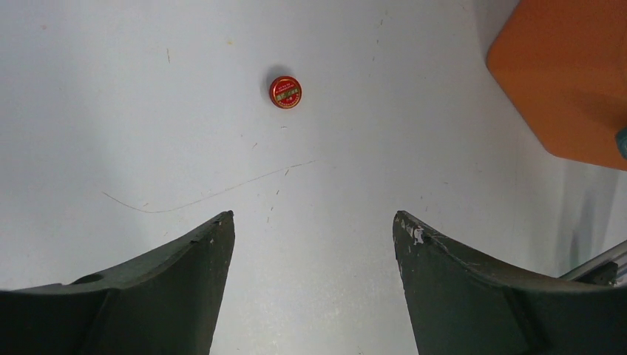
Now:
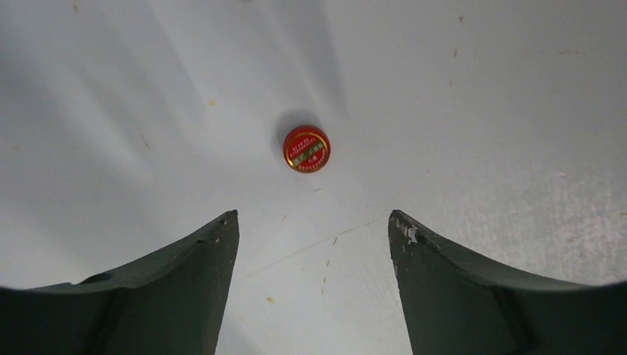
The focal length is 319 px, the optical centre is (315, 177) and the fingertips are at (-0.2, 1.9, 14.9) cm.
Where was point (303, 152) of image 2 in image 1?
[284, 92]
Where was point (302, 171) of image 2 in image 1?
[280, 106]
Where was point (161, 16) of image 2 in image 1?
out of view
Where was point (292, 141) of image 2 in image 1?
[278, 83]
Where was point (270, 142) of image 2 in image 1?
[260, 83]
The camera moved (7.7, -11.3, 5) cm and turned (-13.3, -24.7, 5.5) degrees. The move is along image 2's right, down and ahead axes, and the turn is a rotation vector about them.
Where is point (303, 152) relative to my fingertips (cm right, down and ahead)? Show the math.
In image 1: (284, 92)
Lens distortion: small
Corrected for the turn = (284, 92) rotated by (13.3, 24.7, -5.5) degrees = (417, -5)
Shift in y = -5 - 152 = -157 px
Pixels from centre = -5 - 177 = -182 px
Depth = (focal length × move down - pixels from centre × move ahead) / shift = (319 × (-11.3) - (-182) × 5) / (-157) = (-3604.7 - (-910)) / (-157) = -2694.7 / (-157) = 17.2 cm
Right of the camera = (x - centre x) × depth / focal length = (303 - 315) × 17.2 / 319 = -0.6 cm
Down from the camera = (y - centre y) × depth / focal length = (152 - 177) × 17.2 / 319 = -1.3 cm
Offset = (right, down, depth) - fingertips = (-0.6, -1.3, 17.2) - (-0.2, 1.9, 14.9) = (-0.4, -3.2, 2.3) cm
Would the fingertips close on that exact spot? no
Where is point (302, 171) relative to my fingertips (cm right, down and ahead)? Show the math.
In image 1: (280, 106)
Lens distortion: small
Corrected for the turn = (280, 106) rotated by (13.3, 24.7, -5.5) degrees = (413, 13)
Shift in y = 13 - 171 = -158 px
Pixels from centre = 13 - 177 = -164 px
Depth = (focal length × move down - pixels from centre × move ahead) / shift = (319 × (-11.3) - (-164) × 5) / (-158) = (-3604.7 - (-820)) / (-158) = -2784.7 / (-158) = 17.6 cm
Right of the camera = (x - centre x) × depth / focal length = (302 - 315) × 17.6 / 319 = -0.7 cm
Down from the camera = (y - centre y) × depth / focal length = (171 - 177) × 17.6 / 319 = -0.3 cm
Offset = (right, down, depth) - fingertips = (-0.7, -0.3, 17.6) - (-0.2, 1.9, 14.9) = (-0.5, -2.2, 2.7) cm
Would the fingertips close on that exact spot? no
